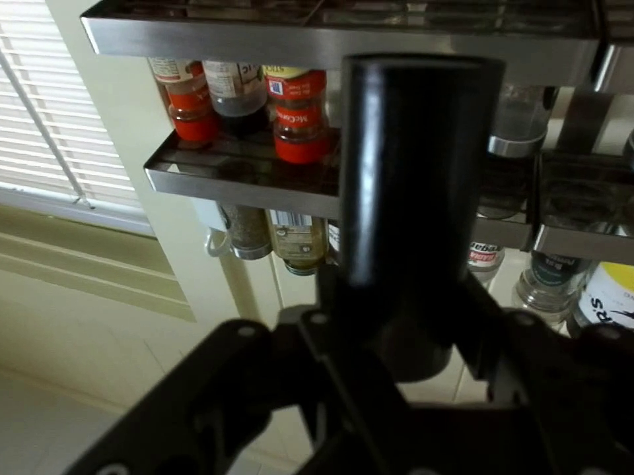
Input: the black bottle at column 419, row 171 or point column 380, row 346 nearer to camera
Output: Closer: the black bottle at column 419, row 171
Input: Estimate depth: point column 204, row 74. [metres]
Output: Somewhere near 0.368 metres.
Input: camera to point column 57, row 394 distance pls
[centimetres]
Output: Approximately 139.8 centimetres.
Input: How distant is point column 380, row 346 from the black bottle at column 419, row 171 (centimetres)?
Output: About 5.5 centimetres.
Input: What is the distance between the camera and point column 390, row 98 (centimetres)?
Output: Point column 390, row 98 sits about 11.6 centimetres away.
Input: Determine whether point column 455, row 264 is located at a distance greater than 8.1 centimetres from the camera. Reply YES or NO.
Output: YES
